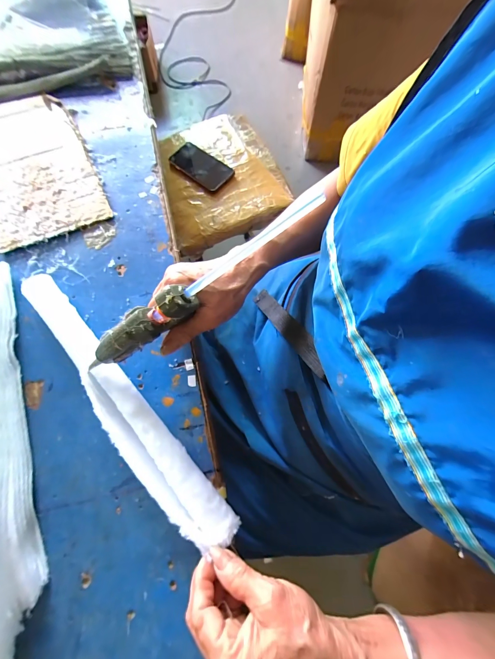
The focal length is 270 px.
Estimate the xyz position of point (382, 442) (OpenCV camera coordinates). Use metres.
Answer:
(0.093, 0.077, 0.185)

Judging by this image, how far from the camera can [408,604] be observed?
58.9 centimetres

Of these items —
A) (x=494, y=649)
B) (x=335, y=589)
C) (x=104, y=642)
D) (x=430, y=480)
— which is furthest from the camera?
(x=335, y=589)

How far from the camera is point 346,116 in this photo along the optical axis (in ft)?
3.42

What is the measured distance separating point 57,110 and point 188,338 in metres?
0.45

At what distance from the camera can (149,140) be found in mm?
418

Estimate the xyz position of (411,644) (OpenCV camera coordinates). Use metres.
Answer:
(0.121, 0.231, 0.196)

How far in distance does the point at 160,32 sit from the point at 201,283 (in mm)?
2280

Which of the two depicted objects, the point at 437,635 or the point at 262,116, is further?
the point at 262,116

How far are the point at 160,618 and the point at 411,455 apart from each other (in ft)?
0.83

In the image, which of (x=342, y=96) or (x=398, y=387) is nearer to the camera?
(x=398, y=387)

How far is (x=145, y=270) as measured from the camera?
0.34 m

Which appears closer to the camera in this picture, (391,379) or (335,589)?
(391,379)

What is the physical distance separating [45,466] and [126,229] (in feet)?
0.94

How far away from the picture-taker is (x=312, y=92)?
1.00 metres

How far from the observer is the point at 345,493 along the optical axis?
0.982ft

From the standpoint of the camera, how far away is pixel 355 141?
27.2cm

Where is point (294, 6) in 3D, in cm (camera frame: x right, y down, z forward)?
(20.3, -137.2, 114.2)

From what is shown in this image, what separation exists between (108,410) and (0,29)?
630 millimetres

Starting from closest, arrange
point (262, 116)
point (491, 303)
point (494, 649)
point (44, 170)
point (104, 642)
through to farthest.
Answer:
point (491, 303) < point (494, 649) < point (104, 642) < point (44, 170) < point (262, 116)

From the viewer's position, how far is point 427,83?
0.17 metres

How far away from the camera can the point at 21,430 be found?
0.28 m

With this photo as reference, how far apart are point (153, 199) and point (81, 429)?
30.3 cm
